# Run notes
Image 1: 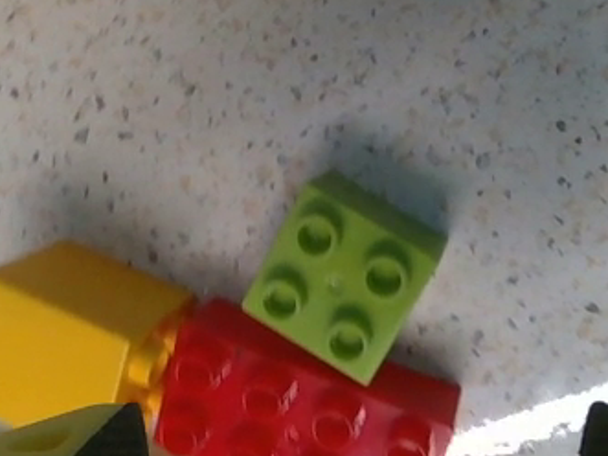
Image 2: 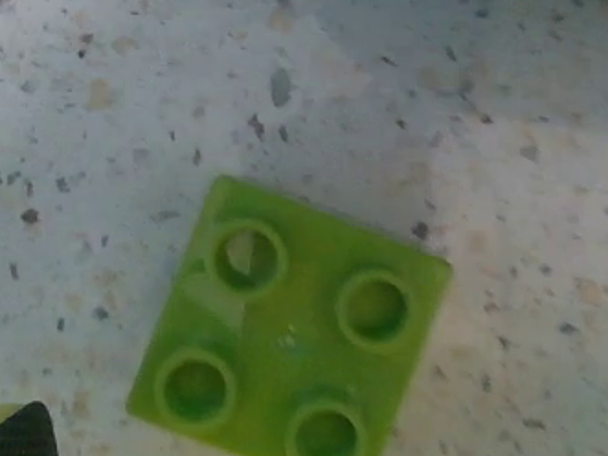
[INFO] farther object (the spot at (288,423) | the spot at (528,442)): the spot at (528,442)
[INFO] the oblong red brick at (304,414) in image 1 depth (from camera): 16 cm
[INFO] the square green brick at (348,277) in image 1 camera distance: 15 cm
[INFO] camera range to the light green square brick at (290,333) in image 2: 9 cm
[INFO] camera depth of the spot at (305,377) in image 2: 9 cm
